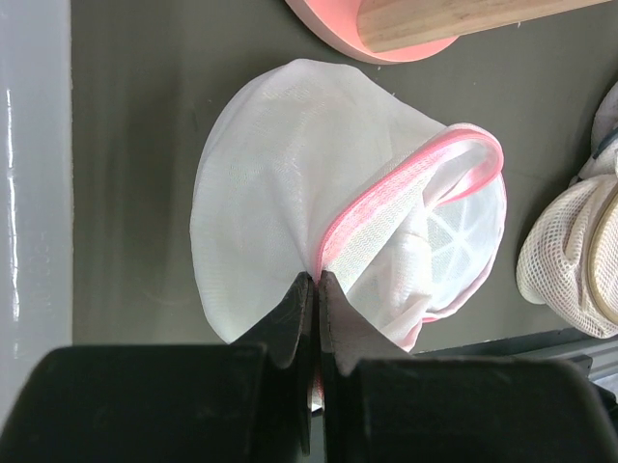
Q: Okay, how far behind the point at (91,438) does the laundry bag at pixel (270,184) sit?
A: ~5.6 inches
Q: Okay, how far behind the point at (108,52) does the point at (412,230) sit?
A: ~2.2 inches
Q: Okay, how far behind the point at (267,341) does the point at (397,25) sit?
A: ~4.0 inches
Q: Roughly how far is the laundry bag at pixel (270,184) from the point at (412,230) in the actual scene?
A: ~3.9 inches
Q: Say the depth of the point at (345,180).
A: ~7.3 inches
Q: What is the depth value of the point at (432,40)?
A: ~7.0 inches
